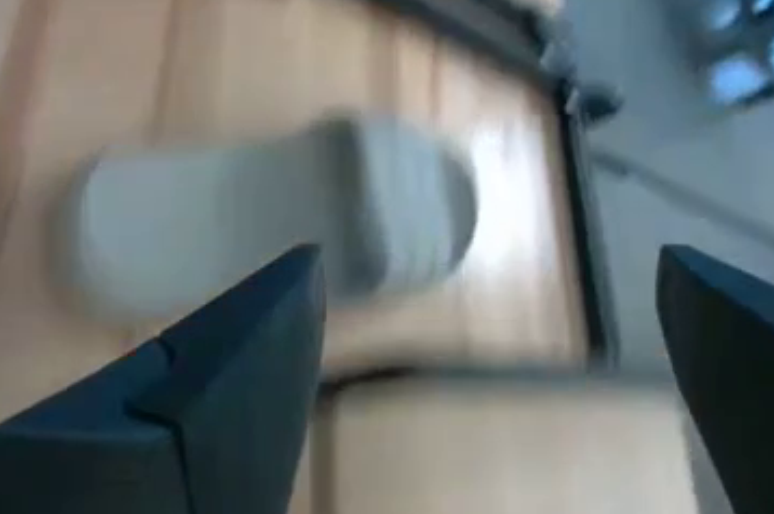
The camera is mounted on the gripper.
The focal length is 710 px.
Query: I need to line up with the grey slide at pixel (275, 210). How far sideways (centimeters)? Return JSON. Use signs: + is right.
Result: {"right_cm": -9.7}
Query: From the tips of the fingers, how far forward along the approach axis is the grey slide at pixel (275, 210) (centimeters)? Return JSON.
Result: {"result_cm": 22.9}
